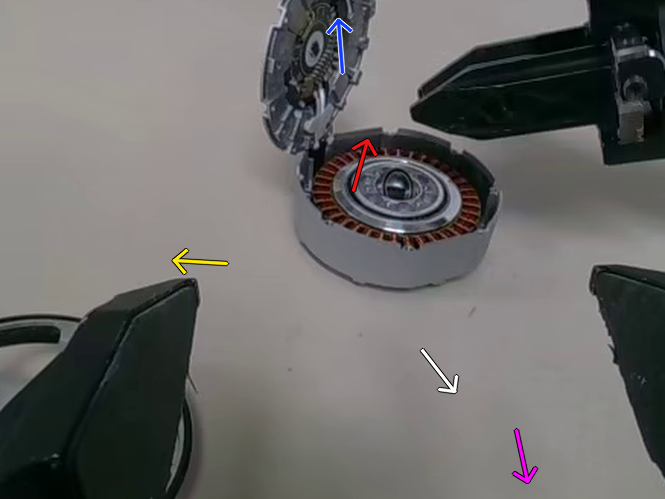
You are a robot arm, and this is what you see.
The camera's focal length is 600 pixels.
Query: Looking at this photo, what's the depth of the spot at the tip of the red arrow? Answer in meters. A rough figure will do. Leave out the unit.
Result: 0.28
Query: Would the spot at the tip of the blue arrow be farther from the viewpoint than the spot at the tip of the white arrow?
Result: Yes
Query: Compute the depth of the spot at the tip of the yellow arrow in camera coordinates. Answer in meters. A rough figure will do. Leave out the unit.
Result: 0.23
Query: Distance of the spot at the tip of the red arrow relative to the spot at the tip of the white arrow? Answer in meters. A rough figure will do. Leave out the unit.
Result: 0.13
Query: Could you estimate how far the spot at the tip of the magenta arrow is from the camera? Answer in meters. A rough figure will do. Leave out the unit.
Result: 0.18
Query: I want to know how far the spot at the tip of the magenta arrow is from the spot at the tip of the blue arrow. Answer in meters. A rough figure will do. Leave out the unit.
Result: 0.18
